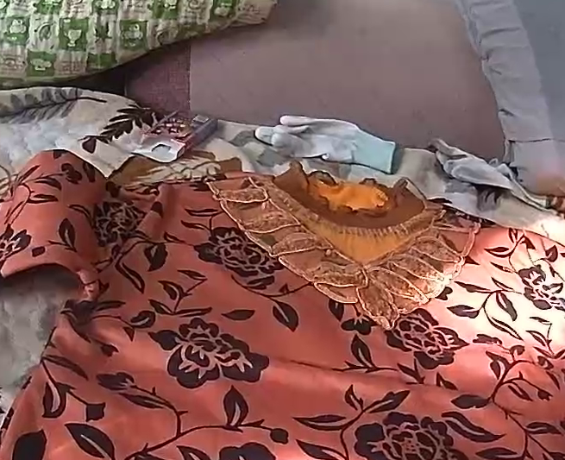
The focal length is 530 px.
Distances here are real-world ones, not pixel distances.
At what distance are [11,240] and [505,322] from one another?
0.424 metres

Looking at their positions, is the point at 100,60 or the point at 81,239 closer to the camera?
the point at 81,239

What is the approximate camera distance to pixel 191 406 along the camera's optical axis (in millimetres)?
297

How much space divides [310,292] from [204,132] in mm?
306

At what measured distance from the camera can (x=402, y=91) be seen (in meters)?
0.693

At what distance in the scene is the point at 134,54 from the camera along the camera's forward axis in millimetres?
645

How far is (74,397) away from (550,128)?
58.8 centimetres

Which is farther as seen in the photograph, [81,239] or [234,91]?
[234,91]

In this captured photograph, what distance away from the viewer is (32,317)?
35.6 centimetres

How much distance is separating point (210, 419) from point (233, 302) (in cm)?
12.2

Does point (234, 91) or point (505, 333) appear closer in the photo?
point (505, 333)

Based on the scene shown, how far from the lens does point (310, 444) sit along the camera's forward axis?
0.282m

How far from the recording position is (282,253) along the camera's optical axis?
458mm

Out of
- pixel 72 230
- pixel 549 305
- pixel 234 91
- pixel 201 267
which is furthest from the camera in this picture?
pixel 234 91

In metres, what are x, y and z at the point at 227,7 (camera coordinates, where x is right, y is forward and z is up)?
(-0.056, 0.624, 0.282)

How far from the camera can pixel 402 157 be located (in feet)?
2.178

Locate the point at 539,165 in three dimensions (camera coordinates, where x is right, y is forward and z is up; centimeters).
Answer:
(31.8, 59.8, 9.2)

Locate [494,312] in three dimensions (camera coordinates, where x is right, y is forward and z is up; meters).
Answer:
(0.194, 0.449, -0.065)

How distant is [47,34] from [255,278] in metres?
0.416

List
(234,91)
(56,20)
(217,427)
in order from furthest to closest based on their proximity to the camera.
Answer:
1. (234,91)
2. (56,20)
3. (217,427)

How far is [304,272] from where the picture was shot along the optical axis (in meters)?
0.442

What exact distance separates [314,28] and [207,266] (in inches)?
16.85

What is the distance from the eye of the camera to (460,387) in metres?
0.353
